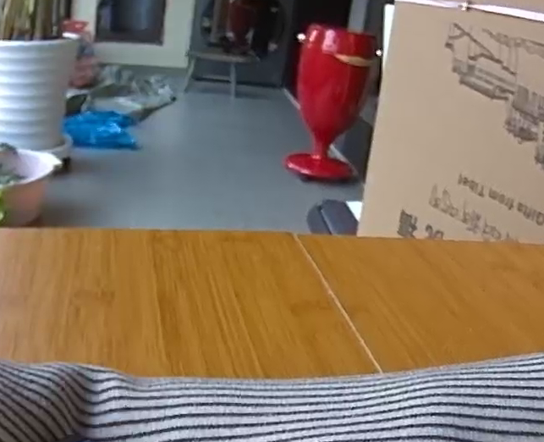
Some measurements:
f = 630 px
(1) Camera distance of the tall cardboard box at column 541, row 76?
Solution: About 0.755 m from the camera.
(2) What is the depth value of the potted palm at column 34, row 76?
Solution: Estimated at 1.791 m.
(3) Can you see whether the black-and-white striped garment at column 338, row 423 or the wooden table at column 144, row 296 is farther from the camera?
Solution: The wooden table.
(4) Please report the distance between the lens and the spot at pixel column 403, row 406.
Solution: That's 0.153 m.
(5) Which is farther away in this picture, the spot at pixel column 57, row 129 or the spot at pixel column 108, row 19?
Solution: The farther one is the spot at pixel column 108, row 19.
